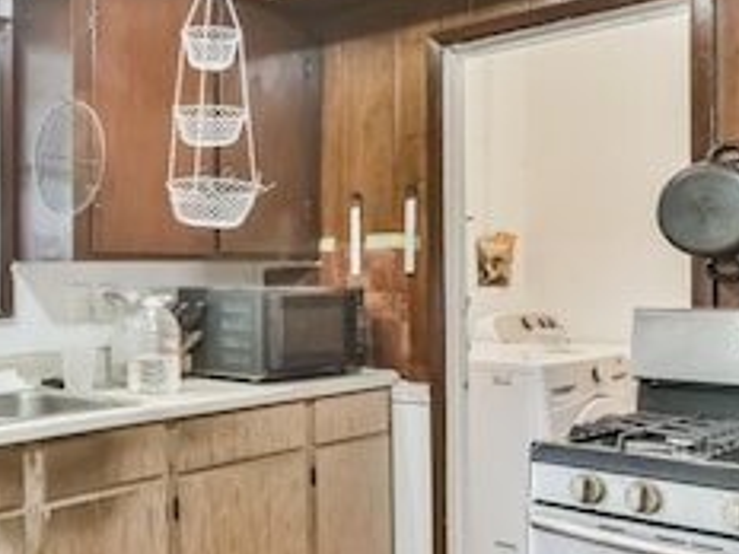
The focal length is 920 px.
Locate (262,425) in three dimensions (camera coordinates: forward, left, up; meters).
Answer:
(2.80, 0.34, -0.45)

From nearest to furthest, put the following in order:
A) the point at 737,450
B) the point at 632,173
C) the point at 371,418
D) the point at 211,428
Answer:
the point at 737,450 → the point at 211,428 → the point at 371,418 → the point at 632,173

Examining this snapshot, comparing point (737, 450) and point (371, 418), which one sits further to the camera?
point (371, 418)

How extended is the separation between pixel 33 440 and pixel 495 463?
5.92 feet

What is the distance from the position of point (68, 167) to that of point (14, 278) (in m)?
0.41

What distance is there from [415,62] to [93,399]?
160 cm

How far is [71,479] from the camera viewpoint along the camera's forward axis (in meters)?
2.20

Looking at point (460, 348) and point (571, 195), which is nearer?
point (460, 348)

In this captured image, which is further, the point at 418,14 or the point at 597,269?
the point at 597,269

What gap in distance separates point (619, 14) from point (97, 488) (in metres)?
2.01

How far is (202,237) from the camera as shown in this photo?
301cm

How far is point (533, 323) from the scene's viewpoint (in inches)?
166

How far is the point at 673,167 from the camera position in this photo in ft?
14.9

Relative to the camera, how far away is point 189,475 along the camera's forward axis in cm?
256

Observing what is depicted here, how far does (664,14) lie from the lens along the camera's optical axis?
2.88 m

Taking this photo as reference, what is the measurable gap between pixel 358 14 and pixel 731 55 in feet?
4.15

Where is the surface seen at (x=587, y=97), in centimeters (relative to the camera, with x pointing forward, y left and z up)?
(460, -93, 82)

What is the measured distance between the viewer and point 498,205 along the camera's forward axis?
4.78 m

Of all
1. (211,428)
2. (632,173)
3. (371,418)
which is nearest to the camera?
(211,428)

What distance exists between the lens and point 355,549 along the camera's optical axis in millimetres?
3184

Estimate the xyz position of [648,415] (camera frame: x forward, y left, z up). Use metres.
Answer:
(2.52, -0.65, -0.34)

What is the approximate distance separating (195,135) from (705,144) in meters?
1.37

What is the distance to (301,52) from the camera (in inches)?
137
